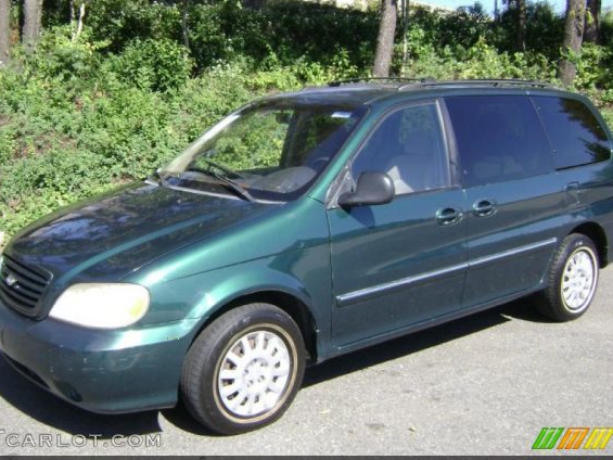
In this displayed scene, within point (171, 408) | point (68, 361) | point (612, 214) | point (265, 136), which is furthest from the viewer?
point (612, 214)

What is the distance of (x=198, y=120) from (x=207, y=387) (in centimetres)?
720

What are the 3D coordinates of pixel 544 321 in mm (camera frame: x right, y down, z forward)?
(1876, 724, 5601)

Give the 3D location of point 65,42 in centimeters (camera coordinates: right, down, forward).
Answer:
(-421, -327, 1219)

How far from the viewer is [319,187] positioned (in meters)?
3.91

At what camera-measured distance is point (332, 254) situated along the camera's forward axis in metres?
3.86

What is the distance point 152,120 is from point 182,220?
6397 mm

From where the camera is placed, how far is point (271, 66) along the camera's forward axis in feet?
47.9

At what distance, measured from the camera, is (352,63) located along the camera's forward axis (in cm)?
1520

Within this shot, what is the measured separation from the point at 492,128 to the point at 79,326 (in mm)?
3037

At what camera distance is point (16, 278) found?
3745 mm

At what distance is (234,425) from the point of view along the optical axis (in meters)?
3.64

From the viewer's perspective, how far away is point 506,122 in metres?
4.99

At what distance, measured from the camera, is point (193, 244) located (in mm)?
3493

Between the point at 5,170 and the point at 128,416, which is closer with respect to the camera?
the point at 128,416

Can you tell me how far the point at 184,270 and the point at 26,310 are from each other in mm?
871

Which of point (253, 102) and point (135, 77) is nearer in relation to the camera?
point (253, 102)

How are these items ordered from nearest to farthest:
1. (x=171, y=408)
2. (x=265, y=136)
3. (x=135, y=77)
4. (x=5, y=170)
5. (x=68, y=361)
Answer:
(x=68, y=361) < (x=171, y=408) < (x=265, y=136) < (x=5, y=170) < (x=135, y=77)

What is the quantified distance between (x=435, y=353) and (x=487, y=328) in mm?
741

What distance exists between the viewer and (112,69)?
12270 mm

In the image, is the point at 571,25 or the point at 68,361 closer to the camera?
the point at 68,361

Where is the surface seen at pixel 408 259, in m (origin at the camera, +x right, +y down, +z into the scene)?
(0.61, 0.18, 4.21)

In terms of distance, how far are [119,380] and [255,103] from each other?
2.47 m
